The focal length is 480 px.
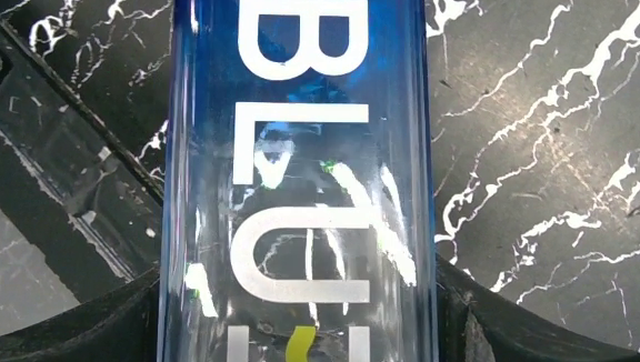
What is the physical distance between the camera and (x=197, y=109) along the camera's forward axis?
0.108m

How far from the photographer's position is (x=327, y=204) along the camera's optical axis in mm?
103

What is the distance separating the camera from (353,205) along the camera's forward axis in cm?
10.3

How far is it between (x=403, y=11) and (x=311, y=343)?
0.077 m

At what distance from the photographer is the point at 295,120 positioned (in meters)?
0.107

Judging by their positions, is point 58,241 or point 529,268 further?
point 58,241

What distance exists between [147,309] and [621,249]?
1.004 feet

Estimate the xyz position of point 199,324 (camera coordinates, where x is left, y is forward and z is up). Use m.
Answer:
(0.025, 0.098, -0.030)

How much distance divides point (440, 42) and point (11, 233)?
0.395m

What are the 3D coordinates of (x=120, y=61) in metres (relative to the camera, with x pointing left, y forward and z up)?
(0.158, 0.389, 0.094)

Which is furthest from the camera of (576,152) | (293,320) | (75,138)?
(75,138)

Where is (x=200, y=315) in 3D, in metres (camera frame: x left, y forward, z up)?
(0.025, 0.099, -0.028)

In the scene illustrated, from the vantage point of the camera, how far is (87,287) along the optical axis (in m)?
0.412

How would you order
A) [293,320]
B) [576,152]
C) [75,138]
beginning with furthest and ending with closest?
[75,138], [576,152], [293,320]

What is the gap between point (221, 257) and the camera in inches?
3.97

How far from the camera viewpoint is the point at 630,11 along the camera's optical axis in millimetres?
291

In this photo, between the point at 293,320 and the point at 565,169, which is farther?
the point at 565,169

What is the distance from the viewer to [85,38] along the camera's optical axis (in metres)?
0.396

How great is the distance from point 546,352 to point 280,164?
6.3 centimetres

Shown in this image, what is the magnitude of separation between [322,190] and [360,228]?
1.1 centimetres

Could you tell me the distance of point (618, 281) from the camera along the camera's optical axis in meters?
0.302

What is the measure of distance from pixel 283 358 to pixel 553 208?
0.268 metres

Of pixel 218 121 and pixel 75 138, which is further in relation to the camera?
pixel 75 138
